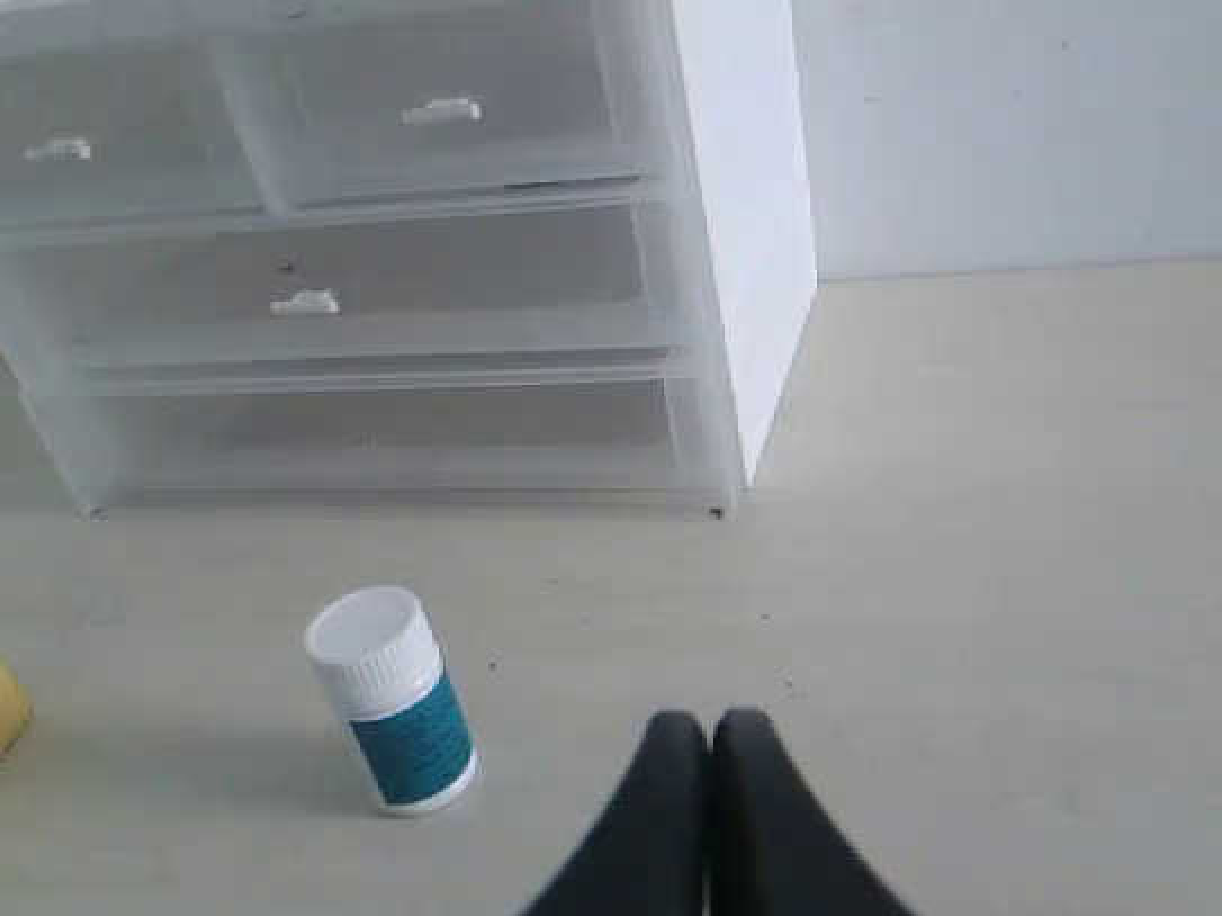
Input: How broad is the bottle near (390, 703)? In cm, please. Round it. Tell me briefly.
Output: roughly 3 cm
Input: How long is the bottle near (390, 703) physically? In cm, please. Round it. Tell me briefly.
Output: About 8 cm, I think.
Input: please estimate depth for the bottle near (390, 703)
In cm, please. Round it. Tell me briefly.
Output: Looks like 34 cm.
